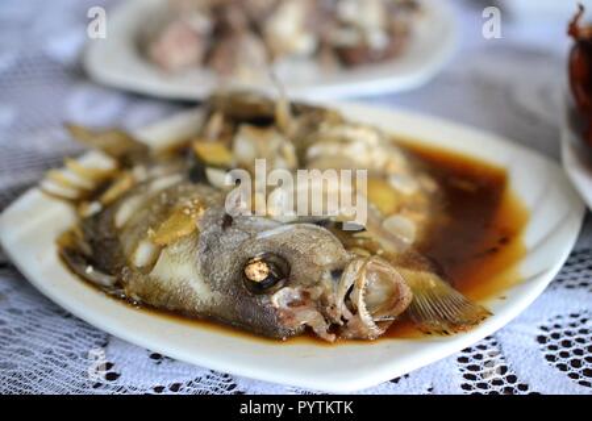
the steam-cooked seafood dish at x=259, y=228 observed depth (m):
0.525
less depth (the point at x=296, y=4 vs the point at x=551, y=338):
point at x=551, y=338
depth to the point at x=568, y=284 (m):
0.562
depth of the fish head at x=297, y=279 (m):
0.499
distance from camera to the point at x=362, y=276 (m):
0.489
